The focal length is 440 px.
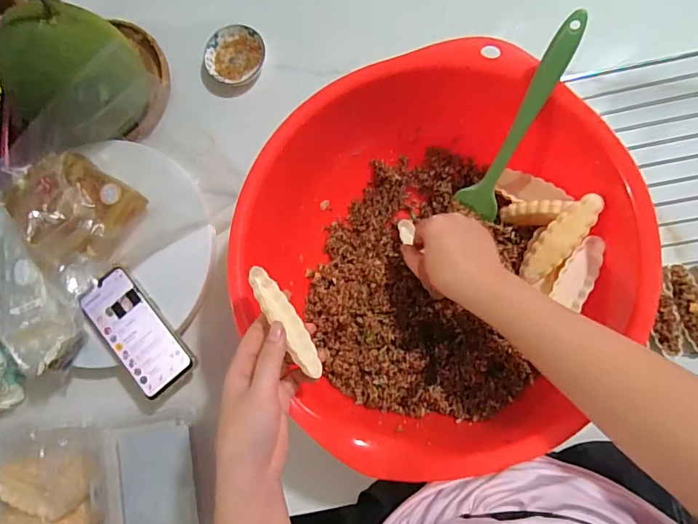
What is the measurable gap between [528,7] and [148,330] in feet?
2.676

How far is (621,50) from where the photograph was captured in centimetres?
76.3

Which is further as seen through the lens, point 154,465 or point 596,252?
point 154,465

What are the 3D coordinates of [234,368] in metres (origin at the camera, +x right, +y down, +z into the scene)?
(-0.094, 0.088, 0.365)

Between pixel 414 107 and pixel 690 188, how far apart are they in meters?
0.461

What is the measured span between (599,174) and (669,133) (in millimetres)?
332

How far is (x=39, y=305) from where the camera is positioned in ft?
1.711

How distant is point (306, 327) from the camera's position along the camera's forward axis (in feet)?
1.321

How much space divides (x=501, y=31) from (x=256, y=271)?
0.706 metres

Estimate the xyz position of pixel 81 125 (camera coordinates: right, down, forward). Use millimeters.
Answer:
(-327, -167, 542)

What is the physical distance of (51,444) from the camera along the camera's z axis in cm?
56.1

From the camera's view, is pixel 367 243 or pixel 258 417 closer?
pixel 258 417

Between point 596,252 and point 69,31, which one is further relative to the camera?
point 69,31

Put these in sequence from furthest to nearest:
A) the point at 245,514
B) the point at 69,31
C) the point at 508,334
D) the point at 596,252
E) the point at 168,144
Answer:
the point at 168,144 → the point at 69,31 → the point at 596,252 → the point at 508,334 → the point at 245,514

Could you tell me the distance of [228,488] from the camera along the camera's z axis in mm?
325

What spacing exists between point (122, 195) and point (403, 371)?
1.328 ft

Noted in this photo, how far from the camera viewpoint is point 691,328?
20.57 inches

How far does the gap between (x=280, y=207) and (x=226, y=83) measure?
0.261 m

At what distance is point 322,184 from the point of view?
1.778ft

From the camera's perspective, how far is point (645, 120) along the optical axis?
671mm

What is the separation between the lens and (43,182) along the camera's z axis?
53.1 cm

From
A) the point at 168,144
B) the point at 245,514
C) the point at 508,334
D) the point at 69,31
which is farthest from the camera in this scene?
the point at 168,144

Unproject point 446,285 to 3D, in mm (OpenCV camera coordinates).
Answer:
(91, 22, 414)
